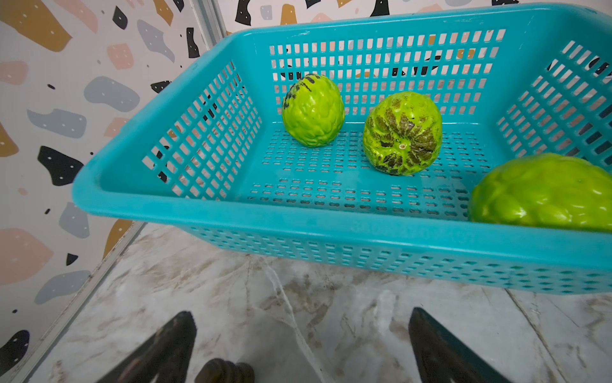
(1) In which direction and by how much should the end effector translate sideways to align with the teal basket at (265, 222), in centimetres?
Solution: Left: 1.6 centimetres
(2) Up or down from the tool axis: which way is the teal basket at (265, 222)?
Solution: Up
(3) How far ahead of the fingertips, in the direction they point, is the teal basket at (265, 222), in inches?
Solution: 0.5 inches
